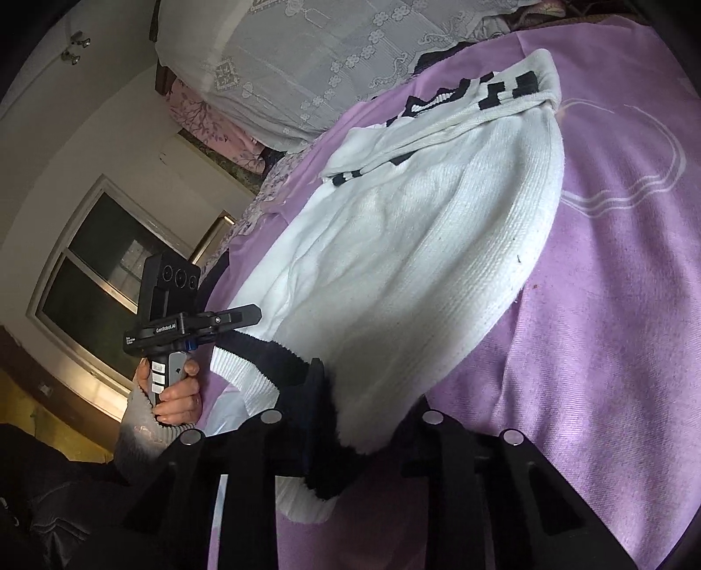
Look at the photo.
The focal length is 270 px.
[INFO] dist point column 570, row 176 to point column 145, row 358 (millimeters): 399
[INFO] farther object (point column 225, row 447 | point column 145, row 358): point column 145, row 358
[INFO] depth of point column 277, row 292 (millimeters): 300
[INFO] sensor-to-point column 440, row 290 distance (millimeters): 116
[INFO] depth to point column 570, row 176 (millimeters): 107
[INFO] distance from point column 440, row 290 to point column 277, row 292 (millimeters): 223
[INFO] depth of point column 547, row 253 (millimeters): 100
